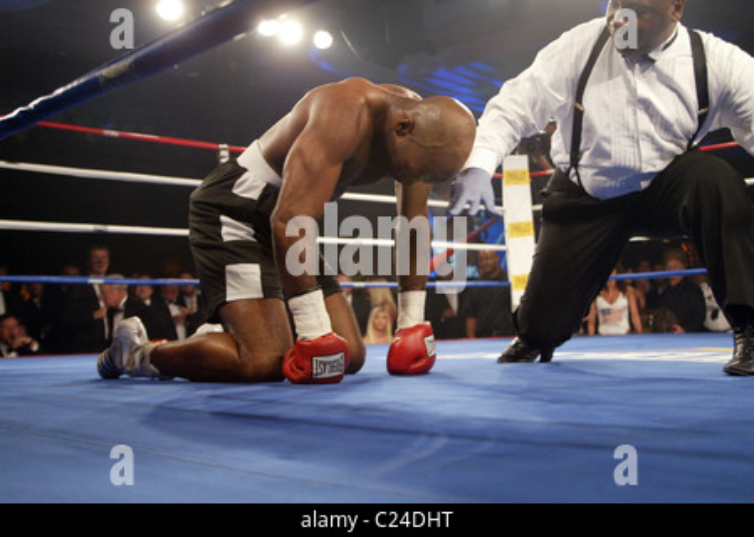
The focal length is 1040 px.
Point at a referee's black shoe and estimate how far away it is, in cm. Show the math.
Position in the image: (524, 354)
Endpoints: (501, 354), (551, 354)
Span in the image = 551 - 501 = 50 px
True span ≈ 15.7 cm
Depth = focal length · true span / span in the image = 1040 · 15.7 / 50 = 326.6 cm
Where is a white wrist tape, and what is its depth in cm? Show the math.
Position in the image: (309, 316)
Endpoints: (304, 294), (316, 338)
Span in the image = √((316 - 304)² + (338 - 294)²) = 46 px
True span ≈ 11.4 cm
Depth = focal length · true span / span in the image = 1040 · 11.4 / 46 = 257.7 cm
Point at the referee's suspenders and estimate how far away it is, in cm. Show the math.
Position in the image: (586, 79)
Endpoints: (573, 118), (706, 66)
Span in the image = √((706 - 573)² + (118 - 66)²) = 143 px
True span ≈ 37.7 cm
Depth = focal length · true span / span in the image = 1040 · 37.7 / 143 = 274.2 cm
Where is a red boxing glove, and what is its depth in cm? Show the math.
Position in the image: (316, 361)
Endpoints: (282, 370), (348, 353)
Span in the image = √((348 - 282)² + (370 - 353)²) = 68 px
True span ≈ 17.1 cm
Depth = focal length · true span / span in the image = 1040 · 17.1 / 68 = 261.5 cm
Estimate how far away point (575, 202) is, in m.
3.037
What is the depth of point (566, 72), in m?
2.938
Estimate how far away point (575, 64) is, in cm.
293.4
